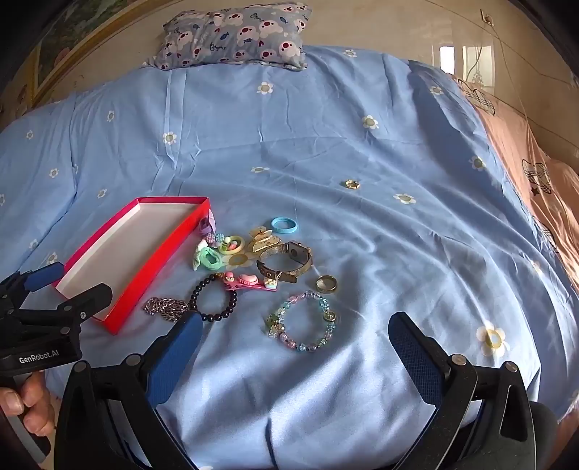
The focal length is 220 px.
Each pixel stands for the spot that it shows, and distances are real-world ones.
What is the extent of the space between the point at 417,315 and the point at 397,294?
31 millimetres

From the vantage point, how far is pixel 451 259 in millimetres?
246

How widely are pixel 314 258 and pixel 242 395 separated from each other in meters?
0.18

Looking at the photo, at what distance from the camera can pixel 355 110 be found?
1.706 ft

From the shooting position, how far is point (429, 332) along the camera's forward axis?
17.1 centimetres

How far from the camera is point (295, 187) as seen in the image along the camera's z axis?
1.363ft

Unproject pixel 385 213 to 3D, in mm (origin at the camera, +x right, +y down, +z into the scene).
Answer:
(142, -54, 322)

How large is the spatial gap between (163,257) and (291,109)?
0.52 meters

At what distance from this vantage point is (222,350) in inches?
6.69

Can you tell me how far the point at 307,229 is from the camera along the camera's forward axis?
1.053 feet

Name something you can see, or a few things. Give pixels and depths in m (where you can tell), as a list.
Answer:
- patterned pillow [235, 32]
- orange blanket [535, 173]
- pink clip [250, 282]: 0.229 m
- blue hair tie [284, 224]
- pastel bead bracelet [304, 321]
- watch [285, 261]: 0.269 m

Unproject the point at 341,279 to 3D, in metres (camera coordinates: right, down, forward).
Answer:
(0.051, 0.034, 0.238)

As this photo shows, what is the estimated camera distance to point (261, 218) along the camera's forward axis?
35.1 centimetres

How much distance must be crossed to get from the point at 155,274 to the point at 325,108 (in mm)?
582

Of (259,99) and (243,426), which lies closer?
(243,426)

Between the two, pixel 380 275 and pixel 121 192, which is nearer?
pixel 380 275

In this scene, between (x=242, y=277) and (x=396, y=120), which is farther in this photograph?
(x=396, y=120)

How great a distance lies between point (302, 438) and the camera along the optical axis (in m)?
0.12
